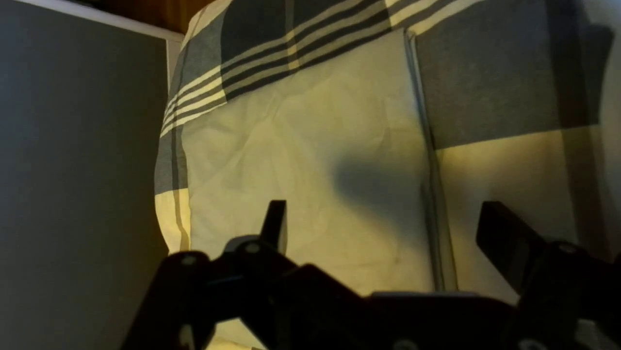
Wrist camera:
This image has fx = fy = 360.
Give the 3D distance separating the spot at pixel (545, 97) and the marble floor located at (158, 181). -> no marble floor in this image
ok so the spot at pixel (197, 124) and the spot at pixel (345, 188), which one is further away from the camera in this shot -> the spot at pixel (197, 124)
How far from the camera would you say the folded rectangular grey cloth located at (310, 165) is? -> 22.1 centimetres
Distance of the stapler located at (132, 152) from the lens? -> stapler not visible
